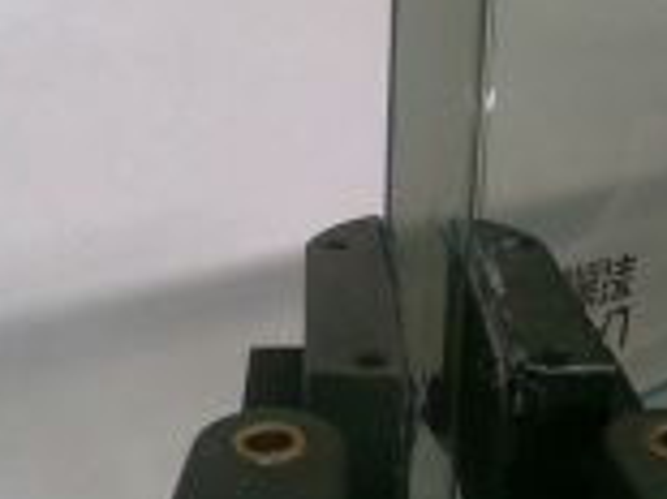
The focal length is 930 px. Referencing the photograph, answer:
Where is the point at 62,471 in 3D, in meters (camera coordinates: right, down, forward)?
(-0.040, 0.032, 0.134)

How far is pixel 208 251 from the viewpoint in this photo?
0.17 meters

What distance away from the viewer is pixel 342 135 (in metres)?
0.21

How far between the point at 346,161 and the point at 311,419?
0.13m

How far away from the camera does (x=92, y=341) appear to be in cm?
14.9

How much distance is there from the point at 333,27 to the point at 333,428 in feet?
0.55

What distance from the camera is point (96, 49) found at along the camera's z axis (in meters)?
0.19

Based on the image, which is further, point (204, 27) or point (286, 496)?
point (204, 27)

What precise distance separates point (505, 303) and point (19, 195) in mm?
101

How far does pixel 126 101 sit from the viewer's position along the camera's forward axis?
7.16 inches

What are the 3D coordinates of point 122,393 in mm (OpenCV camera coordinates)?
(-33, 23, 146)

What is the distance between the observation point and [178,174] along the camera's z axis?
0.581 ft

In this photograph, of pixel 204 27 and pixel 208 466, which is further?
pixel 204 27

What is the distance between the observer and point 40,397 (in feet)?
0.46

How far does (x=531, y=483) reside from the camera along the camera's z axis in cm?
7.6

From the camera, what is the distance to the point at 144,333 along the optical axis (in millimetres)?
154

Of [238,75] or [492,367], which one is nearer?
[492,367]

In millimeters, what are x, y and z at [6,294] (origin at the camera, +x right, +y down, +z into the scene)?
(-52, 7, 147)

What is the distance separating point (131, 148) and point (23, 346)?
48 millimetres

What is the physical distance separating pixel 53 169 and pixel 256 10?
0.240ft
